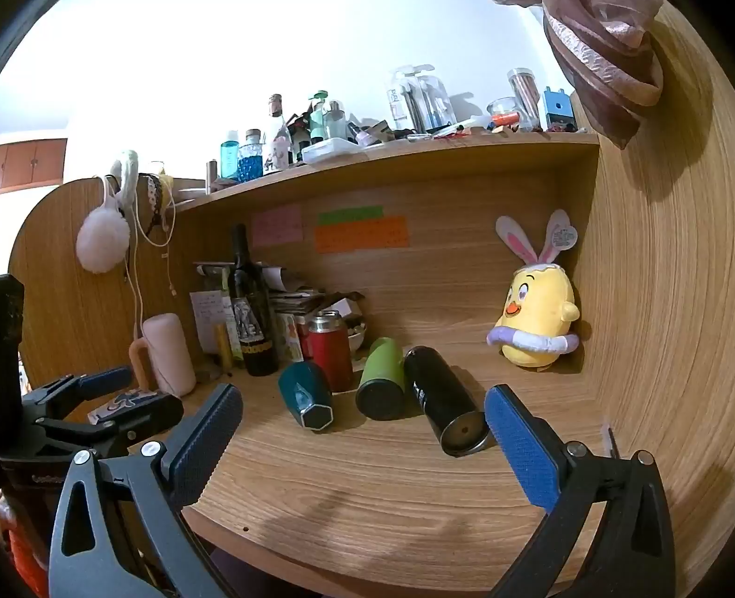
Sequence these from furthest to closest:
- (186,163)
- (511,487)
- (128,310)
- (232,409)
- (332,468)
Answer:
(186,163)
(128,310)
(332,468)
(511,487)
(232,409)

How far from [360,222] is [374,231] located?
0.117 feet

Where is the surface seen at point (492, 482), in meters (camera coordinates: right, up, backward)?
(0.128, -0.186, -0.229)

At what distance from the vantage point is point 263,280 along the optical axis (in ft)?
1.77

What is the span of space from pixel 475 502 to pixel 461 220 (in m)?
0.49

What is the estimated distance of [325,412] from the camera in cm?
34.8

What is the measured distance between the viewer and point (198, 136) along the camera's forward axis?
69.2 cm

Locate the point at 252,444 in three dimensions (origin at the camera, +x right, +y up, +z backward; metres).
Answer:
(-0.153, -0.193, -0.326)

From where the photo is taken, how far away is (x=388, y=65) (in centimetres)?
50.4

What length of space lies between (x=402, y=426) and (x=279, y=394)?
22.7 centimetres

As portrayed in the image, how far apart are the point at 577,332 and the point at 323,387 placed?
1.435 feet

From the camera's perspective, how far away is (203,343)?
0.59 metres

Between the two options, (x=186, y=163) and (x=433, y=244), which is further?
(x=186, y=163)

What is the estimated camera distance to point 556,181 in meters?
0.44

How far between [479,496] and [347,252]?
526 mm

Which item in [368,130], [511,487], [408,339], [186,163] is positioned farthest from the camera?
[186,163]

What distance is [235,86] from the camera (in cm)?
61.6

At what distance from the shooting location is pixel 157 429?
0.11 m

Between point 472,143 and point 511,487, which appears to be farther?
point 472,143

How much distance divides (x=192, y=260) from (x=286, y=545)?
0.61 metres

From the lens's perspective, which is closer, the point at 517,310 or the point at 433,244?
the point at 517,310

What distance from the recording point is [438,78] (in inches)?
17.22

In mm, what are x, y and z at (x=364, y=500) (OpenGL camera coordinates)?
(-2, -198, -234)
